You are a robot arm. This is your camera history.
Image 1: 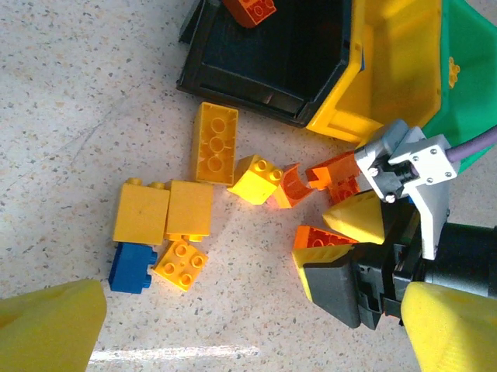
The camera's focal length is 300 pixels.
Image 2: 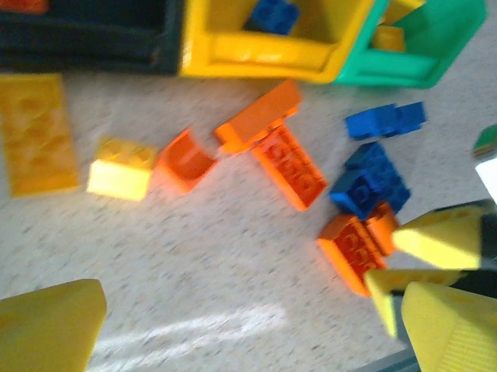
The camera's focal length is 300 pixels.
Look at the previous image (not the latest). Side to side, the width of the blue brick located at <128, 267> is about 2.3 centimeters.
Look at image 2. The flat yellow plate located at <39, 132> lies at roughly 16.2 centimeters from the camera.
